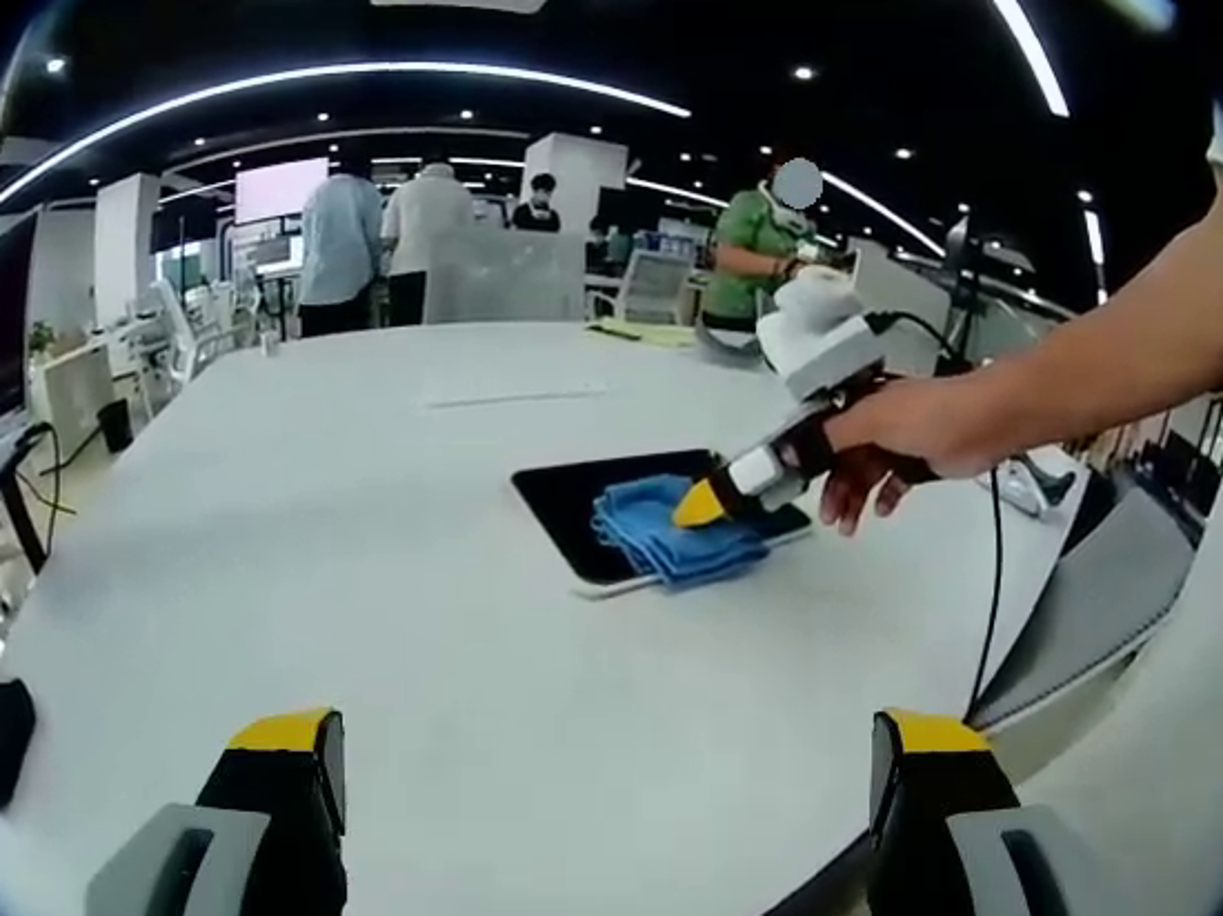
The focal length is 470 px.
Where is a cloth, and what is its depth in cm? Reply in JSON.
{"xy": [668, 528], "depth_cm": 33.6}
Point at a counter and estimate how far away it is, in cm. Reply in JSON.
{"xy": [412, 634], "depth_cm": 25.0}
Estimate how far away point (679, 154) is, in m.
4.919
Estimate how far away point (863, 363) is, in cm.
24.0
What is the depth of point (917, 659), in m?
0.260
